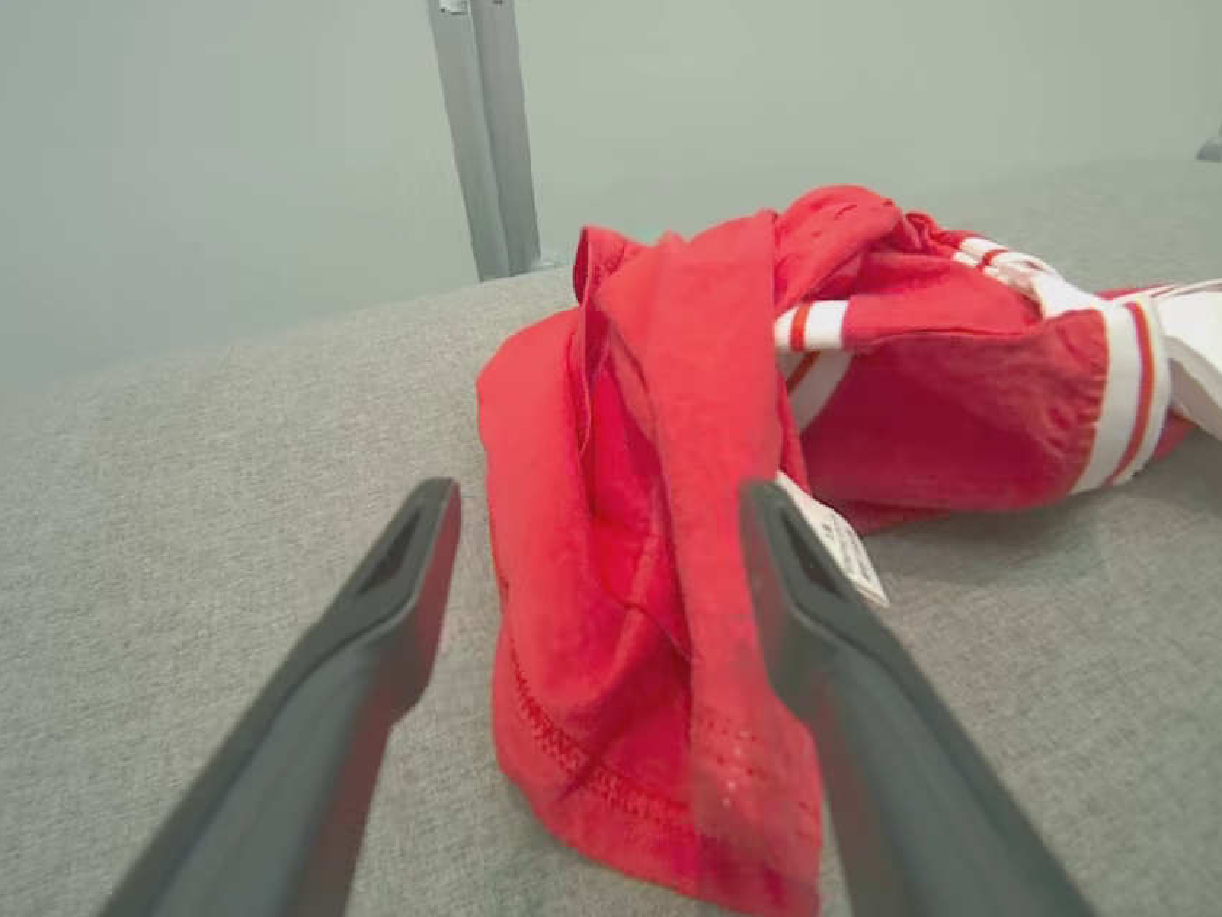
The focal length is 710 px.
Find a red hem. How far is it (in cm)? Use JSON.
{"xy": [651, 750], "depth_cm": 15.6}
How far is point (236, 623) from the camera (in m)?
0.200
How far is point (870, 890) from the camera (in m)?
0.064
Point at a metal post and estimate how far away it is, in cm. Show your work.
Pixel: (483, 109)
Edges: (449, 122), (524, 114)
Size in the image = sqrt((524 - 449)^2 + (122 - 114)^2) = 75 px
Real size ≈ 6.9 cm
Distance = focal length * real size / size in the image = 710 * 6.9 / 75 = 65.3 cm
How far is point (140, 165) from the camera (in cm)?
55.8
